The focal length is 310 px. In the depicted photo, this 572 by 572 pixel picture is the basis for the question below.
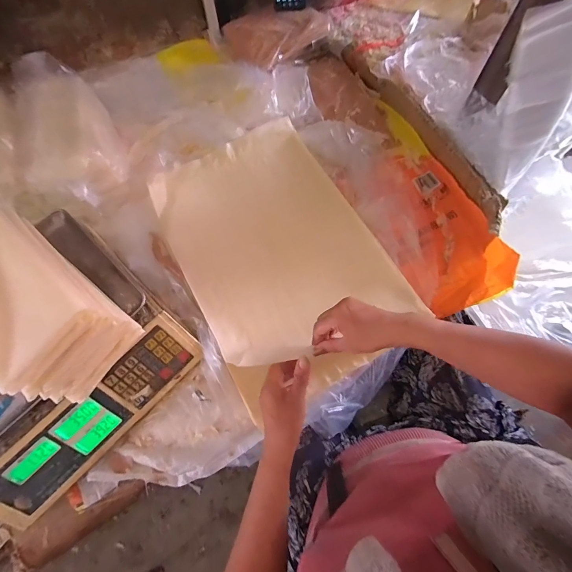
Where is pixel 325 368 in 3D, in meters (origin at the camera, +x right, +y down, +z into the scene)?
(0.064, 0.132, 0.504)

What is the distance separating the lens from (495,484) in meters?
0.22

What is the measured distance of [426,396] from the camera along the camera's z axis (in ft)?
1.82

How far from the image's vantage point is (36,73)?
590 millimetres

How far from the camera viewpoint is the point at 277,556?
0.35 meters

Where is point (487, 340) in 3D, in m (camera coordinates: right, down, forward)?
(0.223, 0.060, 0.348)

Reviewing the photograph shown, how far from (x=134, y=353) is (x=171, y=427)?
130 millimetres

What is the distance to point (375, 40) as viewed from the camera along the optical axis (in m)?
0.73

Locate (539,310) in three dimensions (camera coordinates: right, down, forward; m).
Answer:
(0.597, 0.059, 0.738)

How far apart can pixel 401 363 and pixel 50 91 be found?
82.1cm

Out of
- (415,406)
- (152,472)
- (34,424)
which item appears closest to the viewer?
(34,424)

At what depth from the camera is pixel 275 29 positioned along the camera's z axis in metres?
0.73

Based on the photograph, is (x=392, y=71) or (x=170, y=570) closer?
(x=392, y=71)

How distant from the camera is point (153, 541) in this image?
84.2cm

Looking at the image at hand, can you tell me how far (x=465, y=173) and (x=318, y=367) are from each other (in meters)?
0.41

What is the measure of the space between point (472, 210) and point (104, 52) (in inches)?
38.38

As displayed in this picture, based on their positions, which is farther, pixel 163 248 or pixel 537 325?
pixel 537 325

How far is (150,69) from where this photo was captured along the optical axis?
0.73 metres

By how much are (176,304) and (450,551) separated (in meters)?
0.47

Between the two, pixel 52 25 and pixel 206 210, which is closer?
pixel 206 210

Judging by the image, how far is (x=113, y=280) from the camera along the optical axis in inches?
17.91

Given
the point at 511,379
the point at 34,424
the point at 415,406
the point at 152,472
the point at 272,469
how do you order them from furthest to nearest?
1. the point at 415,406
2. the point at 152,472
3. the point at 34,424
4. the point at 272,469
5. the point at 511,379

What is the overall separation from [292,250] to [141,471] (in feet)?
1.39
